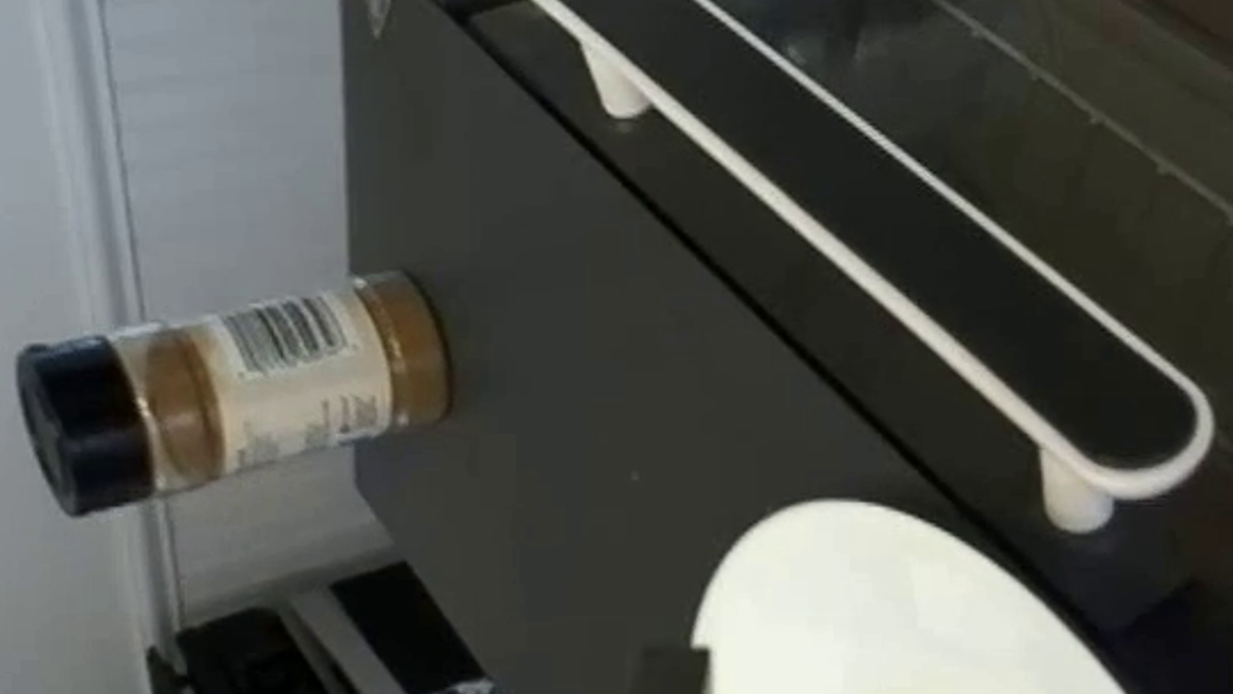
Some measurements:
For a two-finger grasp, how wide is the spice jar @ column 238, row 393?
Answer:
About 4.0 centimeters, judging by the image.
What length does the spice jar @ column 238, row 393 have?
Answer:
About 10.4 centimeters.
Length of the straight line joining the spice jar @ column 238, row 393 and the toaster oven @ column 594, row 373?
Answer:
Roughly 10.4 centimeters.
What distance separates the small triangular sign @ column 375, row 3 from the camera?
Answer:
The camera is 43.1 centimeters from the small triangular sign @ column 375, row 3.
